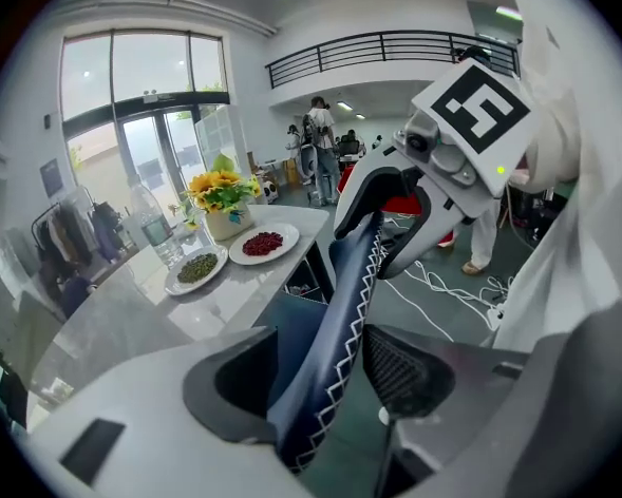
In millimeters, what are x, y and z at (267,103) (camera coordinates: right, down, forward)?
(-1256, -3967, 3421)

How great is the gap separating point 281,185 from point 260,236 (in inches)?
178.98

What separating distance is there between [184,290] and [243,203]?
0.267 m

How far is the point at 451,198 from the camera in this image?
3.86 inches

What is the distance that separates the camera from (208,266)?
0.290 m

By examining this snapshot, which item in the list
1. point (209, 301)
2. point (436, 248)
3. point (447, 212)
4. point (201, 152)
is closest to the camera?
point (447, 212)

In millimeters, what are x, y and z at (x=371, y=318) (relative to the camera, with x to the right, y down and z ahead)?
(375, 440, 923)

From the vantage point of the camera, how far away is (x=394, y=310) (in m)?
0.921

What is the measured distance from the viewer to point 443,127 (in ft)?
0.252

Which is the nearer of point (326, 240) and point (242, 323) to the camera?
point (242, 323)

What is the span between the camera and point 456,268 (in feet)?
3.439

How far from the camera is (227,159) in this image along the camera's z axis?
0.374 m

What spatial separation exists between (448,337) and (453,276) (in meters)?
0.546

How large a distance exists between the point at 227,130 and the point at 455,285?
139.96 inches

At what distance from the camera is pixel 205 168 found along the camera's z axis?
9.699 ft

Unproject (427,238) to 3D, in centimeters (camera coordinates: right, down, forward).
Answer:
(9.3, -0.8, 11.0)

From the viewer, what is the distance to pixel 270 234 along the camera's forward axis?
35.7 centimetres

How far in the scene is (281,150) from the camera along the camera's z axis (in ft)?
14.060

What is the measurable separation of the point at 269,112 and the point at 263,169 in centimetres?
175.0

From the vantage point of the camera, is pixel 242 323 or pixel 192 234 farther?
pixel 192 234

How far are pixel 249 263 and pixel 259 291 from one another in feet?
0.212

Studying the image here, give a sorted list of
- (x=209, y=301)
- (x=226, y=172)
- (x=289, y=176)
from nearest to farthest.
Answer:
(x=209, y=301), (x=226, y=172), (x=289, y=176)

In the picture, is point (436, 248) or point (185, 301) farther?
point (436, 248)
